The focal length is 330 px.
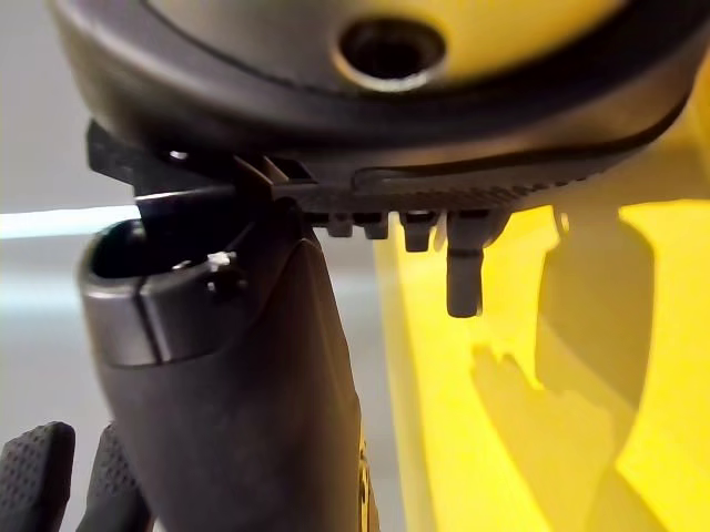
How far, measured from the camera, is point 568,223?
14.3cm

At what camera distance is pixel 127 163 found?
61mm

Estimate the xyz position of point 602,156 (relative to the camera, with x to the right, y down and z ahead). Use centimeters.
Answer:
(4.7, -2.2, 6.5)

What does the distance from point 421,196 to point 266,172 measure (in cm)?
3.5

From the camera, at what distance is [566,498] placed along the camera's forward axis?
14.2 cm

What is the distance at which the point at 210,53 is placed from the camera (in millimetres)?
44

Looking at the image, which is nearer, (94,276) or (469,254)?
(94,276)

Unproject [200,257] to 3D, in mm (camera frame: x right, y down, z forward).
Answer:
(-24, -2, 50)

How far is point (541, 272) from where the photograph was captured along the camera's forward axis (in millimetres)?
154

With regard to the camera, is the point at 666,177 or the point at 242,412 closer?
the point at 242,412

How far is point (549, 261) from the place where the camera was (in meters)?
0.151

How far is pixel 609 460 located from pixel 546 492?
0.120 feet

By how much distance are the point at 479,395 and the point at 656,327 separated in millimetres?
95

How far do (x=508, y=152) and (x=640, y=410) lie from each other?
0.117 m

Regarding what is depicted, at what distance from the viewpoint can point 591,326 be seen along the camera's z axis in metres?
0.132

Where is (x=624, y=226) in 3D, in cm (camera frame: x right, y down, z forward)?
(9.7, -1.7, 12.4)

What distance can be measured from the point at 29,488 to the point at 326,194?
5.34 inches

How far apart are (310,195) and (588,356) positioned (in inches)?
4.98

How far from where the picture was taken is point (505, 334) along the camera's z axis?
0.172 meters

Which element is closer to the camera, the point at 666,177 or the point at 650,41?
the point at 650,41

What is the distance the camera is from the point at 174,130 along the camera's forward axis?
0.170ft
